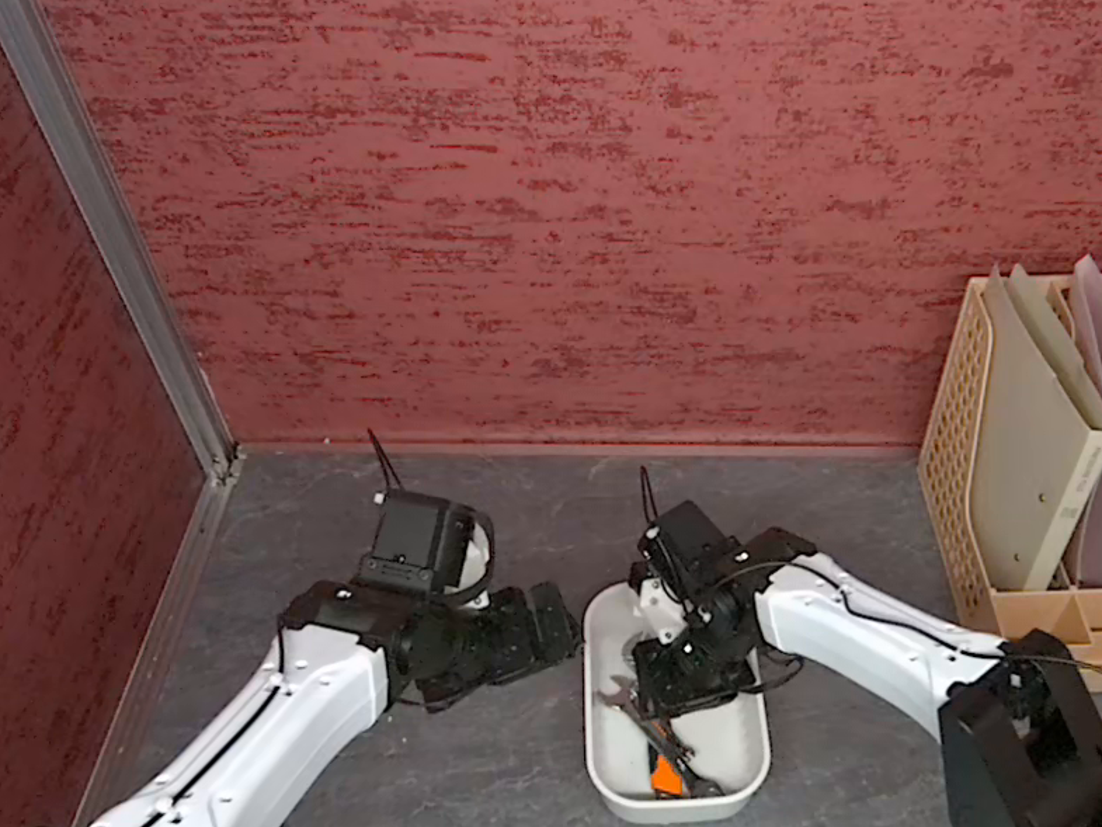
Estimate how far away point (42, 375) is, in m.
0.922
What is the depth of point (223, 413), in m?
1.230
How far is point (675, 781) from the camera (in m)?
0.948
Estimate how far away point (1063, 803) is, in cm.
59.6
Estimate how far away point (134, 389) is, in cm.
108.8
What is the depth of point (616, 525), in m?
1.163
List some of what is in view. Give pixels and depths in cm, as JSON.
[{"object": "beige file folder", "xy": [1045, 455], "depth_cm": 86.5}]
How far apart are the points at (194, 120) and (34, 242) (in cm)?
18.2
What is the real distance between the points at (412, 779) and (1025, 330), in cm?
69.9
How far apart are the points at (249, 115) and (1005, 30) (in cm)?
68.4
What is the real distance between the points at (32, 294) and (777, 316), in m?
0.723
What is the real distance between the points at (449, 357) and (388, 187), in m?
0.216
